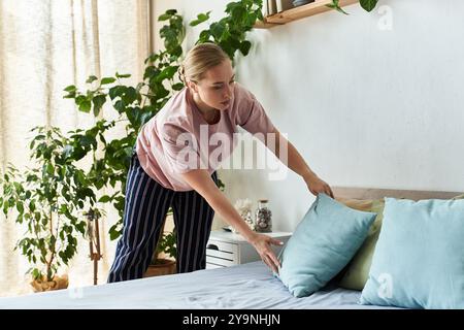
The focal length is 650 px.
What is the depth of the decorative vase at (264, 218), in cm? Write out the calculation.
Edge pixels: (263, 199), (263, 233)
Physical size: about 16.4 cm
Size in pixels = 233 - 199 = 34 px
Depth = focal length * physical size / size in pixels = 650 * 16.4 / 34 = 313.5 cm
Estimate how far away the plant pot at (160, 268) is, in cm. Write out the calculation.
Edge pixels: (145, 273), (176, 269)
Physical size: about 16.8 cm
Size in pixels = sqrt((176 - 145)^2 + (273 - 269)^2) = 31 px
Depth = focal length * physical size / size in pixels = 650 * 16.8 / 31 = 352.3 cm
